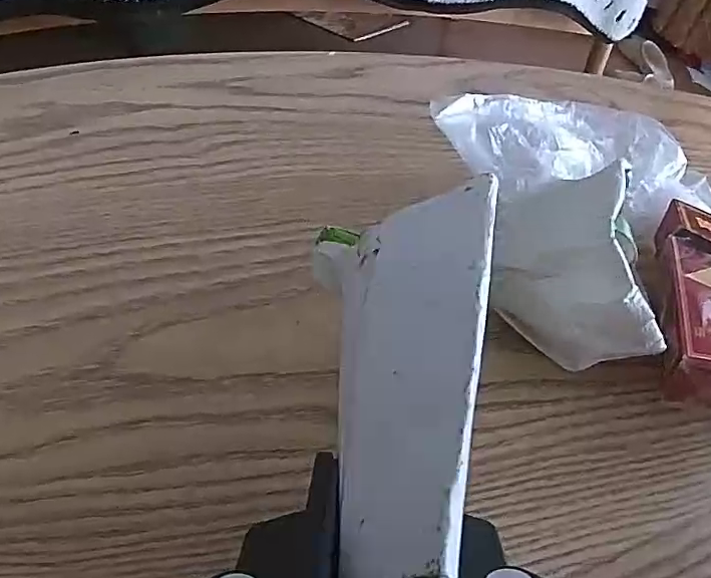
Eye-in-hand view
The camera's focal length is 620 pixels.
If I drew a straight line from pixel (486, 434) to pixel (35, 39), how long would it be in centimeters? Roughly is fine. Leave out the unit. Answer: 78
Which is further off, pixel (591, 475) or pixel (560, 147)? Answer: pixel (560, 147)
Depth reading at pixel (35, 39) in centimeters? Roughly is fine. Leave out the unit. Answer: 69
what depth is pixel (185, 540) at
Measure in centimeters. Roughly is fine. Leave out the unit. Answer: 15
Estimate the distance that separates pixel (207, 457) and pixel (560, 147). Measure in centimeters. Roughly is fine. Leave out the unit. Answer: 19
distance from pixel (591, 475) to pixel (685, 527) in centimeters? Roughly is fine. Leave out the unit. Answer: 4
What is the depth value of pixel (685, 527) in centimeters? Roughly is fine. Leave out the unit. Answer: 17
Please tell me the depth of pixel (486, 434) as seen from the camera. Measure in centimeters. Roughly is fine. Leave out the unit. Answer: 19
